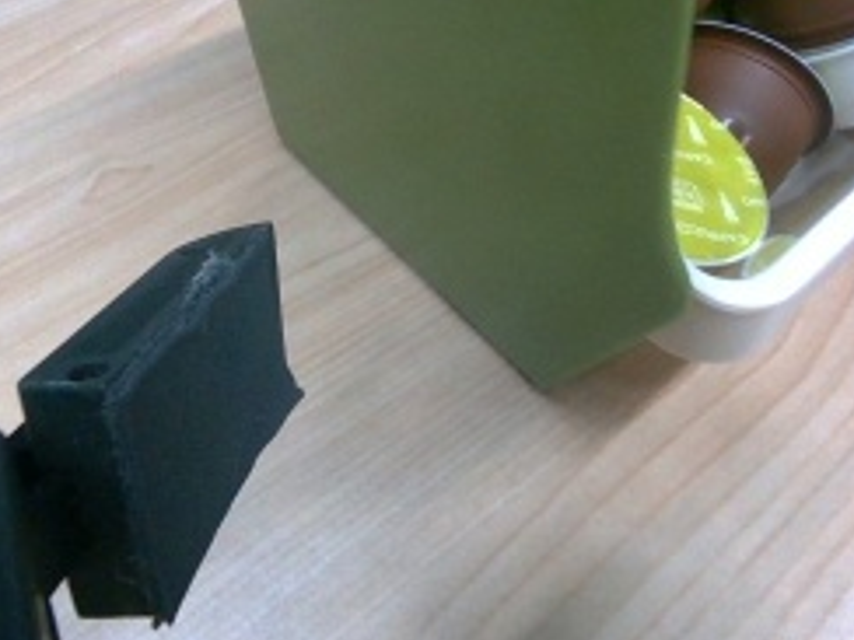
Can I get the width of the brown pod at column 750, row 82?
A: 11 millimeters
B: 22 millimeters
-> B: 22 millimeters
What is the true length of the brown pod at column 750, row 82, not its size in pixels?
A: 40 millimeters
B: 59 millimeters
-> A: 40 millimeters
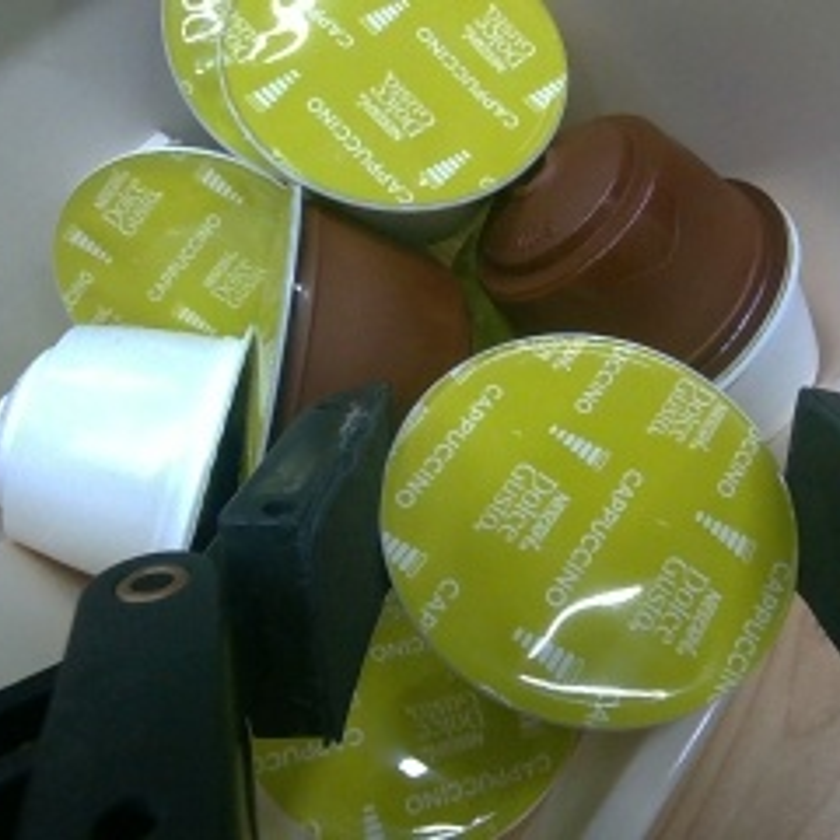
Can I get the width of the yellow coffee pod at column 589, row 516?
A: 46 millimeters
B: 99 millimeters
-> A: 46 millimeters
